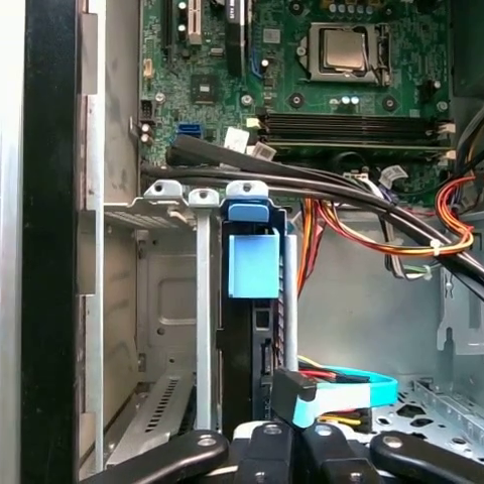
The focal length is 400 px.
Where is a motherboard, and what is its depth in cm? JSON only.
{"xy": [316, 80], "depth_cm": 30.8}
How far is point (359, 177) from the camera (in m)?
0.285
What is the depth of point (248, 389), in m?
0.168
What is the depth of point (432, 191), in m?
0.318
